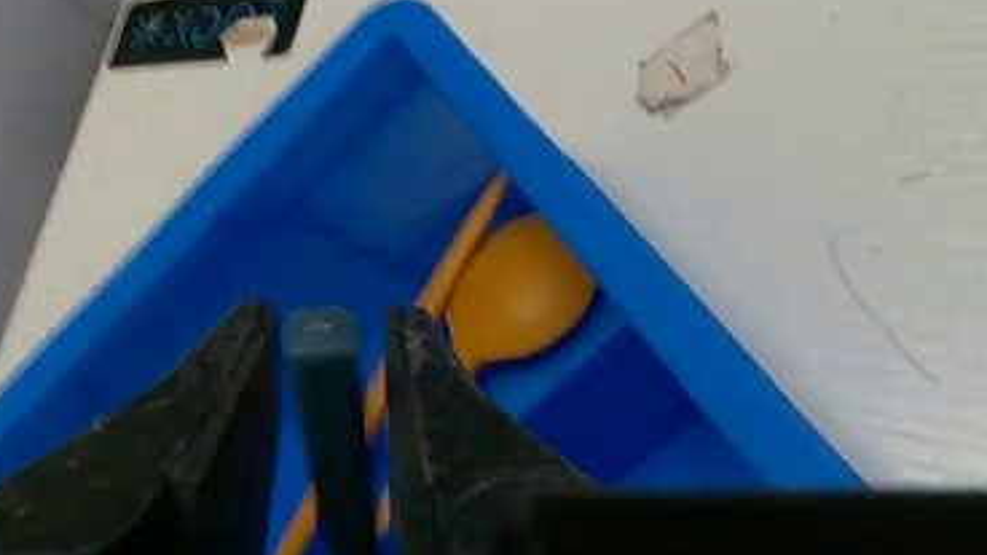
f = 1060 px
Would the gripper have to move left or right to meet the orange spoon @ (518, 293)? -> Right
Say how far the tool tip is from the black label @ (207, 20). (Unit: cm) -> 29.4 cm
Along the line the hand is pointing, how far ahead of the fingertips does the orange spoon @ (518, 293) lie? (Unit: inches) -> 3.0 in
